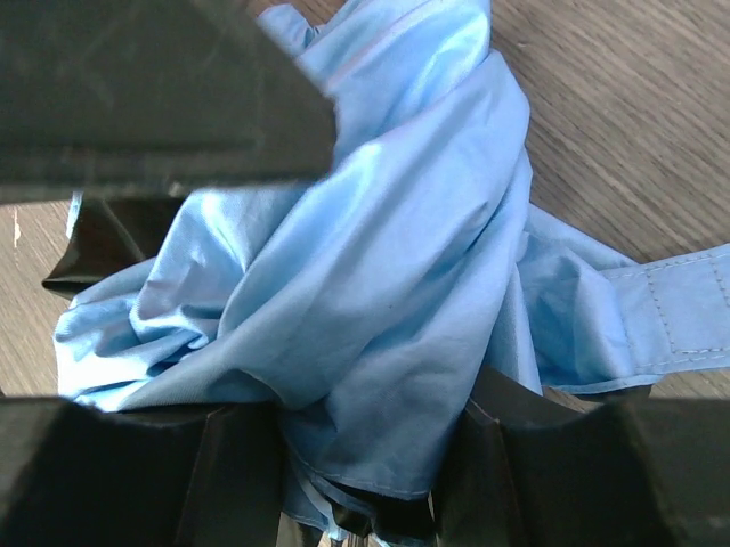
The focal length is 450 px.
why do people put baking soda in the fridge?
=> It helps absorb and neutralize food odors.
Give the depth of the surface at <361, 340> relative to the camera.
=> 9.1 cm.
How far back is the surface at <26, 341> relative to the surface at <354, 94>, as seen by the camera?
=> 16.7 cm.
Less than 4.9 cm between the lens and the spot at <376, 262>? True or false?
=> False.
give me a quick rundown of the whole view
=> A bunched-up light blue fabric item fills the middle of the frame, with dark gripper parts at the bottom and another dark piece at the upper left. A stitched strip of the same fabric sticks out to the right, and some shiny black material shows at the left and bottom. It all sits over a brownish-grey wood-grain surface.
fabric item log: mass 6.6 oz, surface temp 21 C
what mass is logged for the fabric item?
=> The logged mass is 6.6 oz.
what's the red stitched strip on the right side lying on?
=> The strip is blue, not red; it's lying over a wood-grain surface
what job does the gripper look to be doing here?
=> Gripping or picking up bunched fabric
